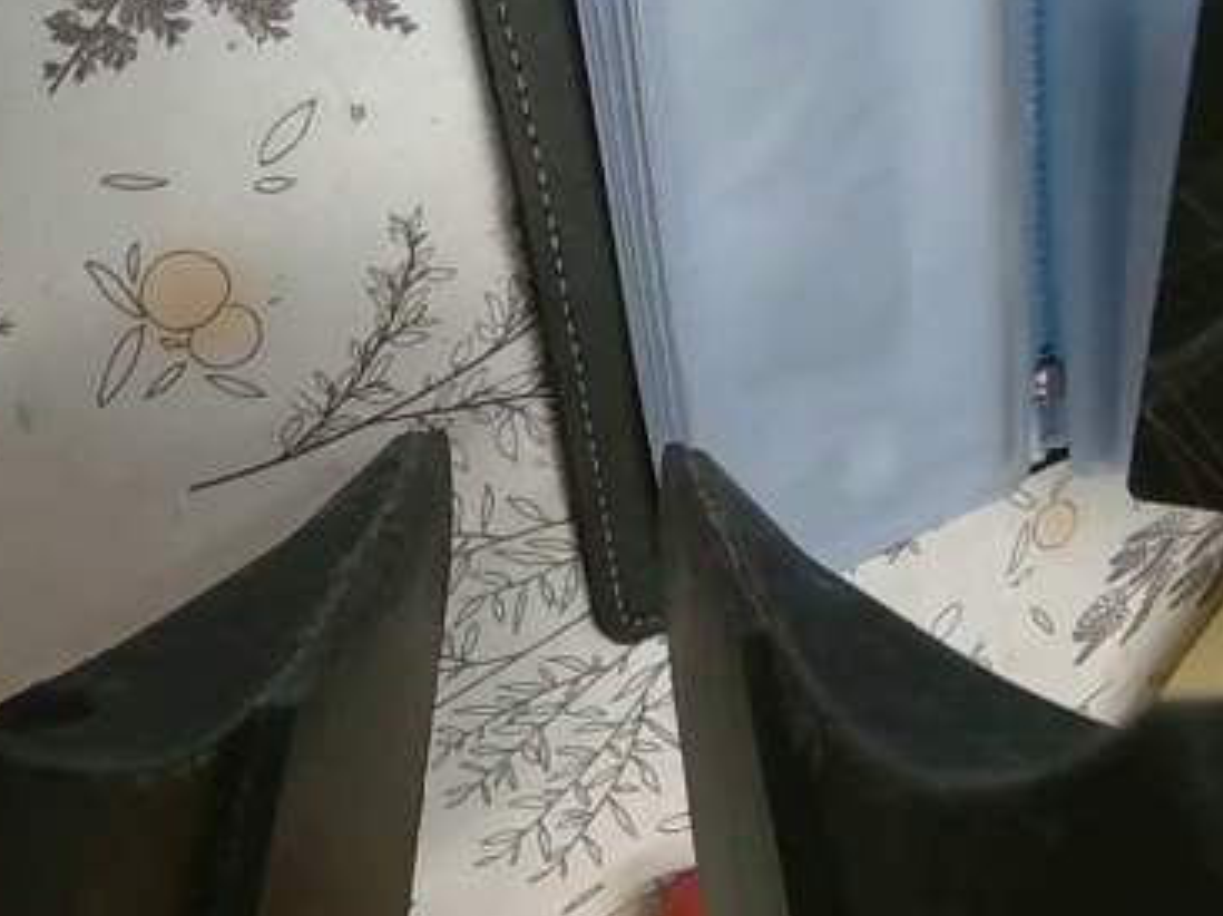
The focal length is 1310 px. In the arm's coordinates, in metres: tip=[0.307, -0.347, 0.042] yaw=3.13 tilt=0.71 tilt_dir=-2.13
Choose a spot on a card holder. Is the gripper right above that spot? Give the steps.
Card holder: pixel (840, 91)
Going straight down, the gripper lands at: (473, 399)
Offset right in the image: about 0.045 m
Offset up in the image: about 0.040 m
Image right, in the arm's axes = (cos(yaw), sin(yaw)) = (cos(3.13), sin(3.13)) = (-1.000, 0.012)
Image up, in the arm's axes = (-sin(yaw), cos(yaw)) = (-0.012, -1.000)
Move = offset right * image right + offset up * image up = 0.045 * (-1.000, 0.012) + 0.040 * (-0.012, -1.000) = (-0.045, -0.039) m
New position = tip + move = (0.307, -0.347) + (-0.045, -0.039) = (0.262, -0.386) m
Length of the move = sqrt((-0.045)^2 + (-0.039)^2) = 0.060 m
Lined up (within 0.02 m)? 0.060 >= 0.02, so no
